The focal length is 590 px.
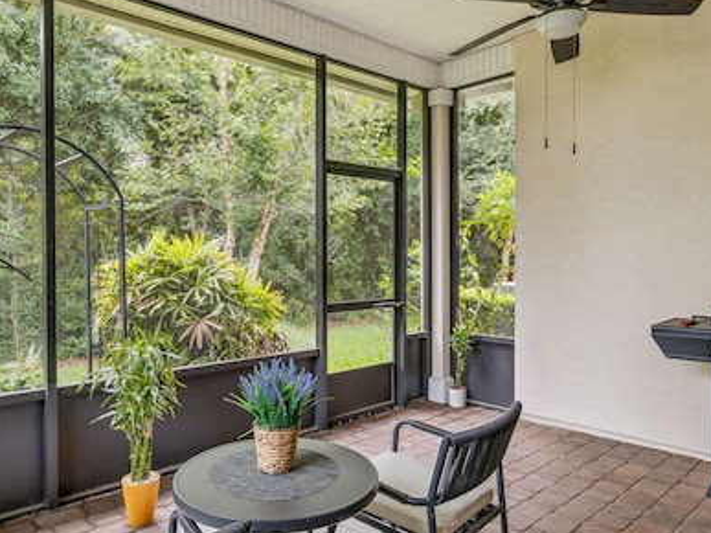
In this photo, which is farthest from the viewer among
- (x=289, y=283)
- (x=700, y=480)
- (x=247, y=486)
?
(x=289, y=283)

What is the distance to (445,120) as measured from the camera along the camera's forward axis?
5707 mm

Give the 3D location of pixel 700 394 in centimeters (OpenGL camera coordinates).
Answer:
(240, -89, -427)

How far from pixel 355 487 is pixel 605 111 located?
151 inches

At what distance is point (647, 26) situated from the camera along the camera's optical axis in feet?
14.5

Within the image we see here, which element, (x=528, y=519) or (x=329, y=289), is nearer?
(x=528, y=519)

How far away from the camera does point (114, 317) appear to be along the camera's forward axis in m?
3.76

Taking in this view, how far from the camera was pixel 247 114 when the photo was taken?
15.0 ft

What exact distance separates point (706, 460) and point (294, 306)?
3.12m

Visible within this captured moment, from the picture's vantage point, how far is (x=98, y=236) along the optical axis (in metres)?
3.68

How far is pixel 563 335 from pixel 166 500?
329cm

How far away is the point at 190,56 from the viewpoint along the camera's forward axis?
4.26 metres

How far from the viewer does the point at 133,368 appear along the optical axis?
9.83 ft

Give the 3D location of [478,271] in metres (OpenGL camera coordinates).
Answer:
(1.17, -0.04, -5.70)

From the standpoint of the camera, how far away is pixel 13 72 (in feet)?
10.9

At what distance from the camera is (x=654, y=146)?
14.4 feet

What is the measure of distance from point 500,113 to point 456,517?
13.8 feet

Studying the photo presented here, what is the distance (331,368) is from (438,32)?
298 cm

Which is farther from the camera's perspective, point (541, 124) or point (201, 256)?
point (541, 124)

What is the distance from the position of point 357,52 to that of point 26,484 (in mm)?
3983

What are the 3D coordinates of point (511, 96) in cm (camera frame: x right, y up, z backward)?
(141, 155, -544)

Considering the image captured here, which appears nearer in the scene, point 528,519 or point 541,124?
point 528,519

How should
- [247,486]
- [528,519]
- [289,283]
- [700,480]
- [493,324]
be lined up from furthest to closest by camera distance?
[493,324] → [289,283] → [700,480] → [528,519] → [247,486]
